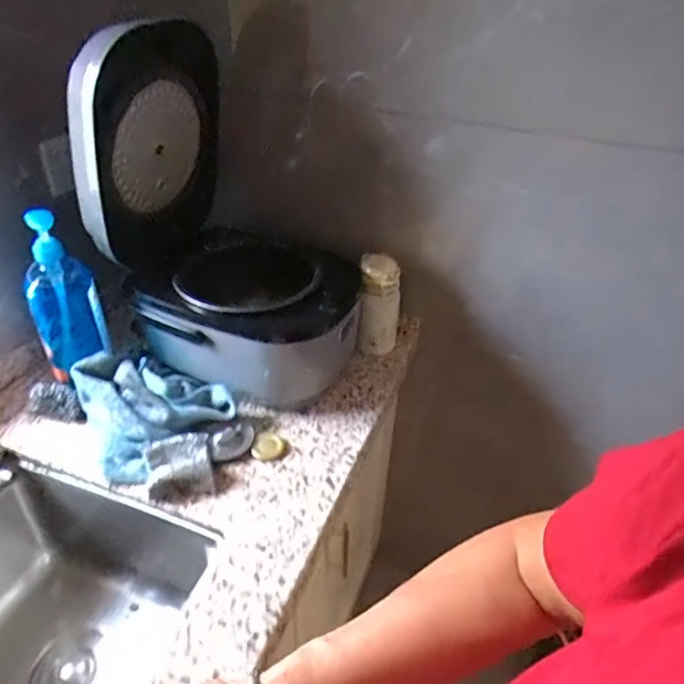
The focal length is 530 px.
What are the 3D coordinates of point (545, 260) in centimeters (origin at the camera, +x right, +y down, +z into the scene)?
(40.4, -16.1, 104.9)

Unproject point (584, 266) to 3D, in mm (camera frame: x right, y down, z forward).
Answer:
(465, -145, 1015)

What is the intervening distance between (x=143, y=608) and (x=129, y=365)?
0.371 m

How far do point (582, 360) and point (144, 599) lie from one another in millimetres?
910

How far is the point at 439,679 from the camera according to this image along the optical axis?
358 mm

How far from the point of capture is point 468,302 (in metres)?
1.068

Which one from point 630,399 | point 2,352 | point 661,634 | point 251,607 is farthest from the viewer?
point 630,399

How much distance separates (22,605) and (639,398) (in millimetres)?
1166

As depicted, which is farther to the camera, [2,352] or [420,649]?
[2,352]

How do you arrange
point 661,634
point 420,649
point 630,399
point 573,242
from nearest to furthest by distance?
point 661,634
point 420,649
point 573,242
point 630,399

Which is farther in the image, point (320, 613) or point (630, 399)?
point (630, 399)

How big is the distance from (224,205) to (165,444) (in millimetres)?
446

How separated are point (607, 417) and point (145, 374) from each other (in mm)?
938

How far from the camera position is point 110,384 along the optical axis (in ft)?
2.634

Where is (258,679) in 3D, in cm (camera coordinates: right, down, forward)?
(-5.5, 22.4, 35.4)

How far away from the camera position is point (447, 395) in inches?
47.39

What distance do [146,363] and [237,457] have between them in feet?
0.698

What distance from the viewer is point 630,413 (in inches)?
44.03

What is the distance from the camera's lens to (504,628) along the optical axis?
35.7cm

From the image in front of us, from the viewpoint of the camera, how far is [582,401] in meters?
1.146

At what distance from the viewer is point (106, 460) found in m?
0.746

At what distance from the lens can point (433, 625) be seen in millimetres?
362

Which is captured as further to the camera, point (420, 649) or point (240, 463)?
point (240, 463)
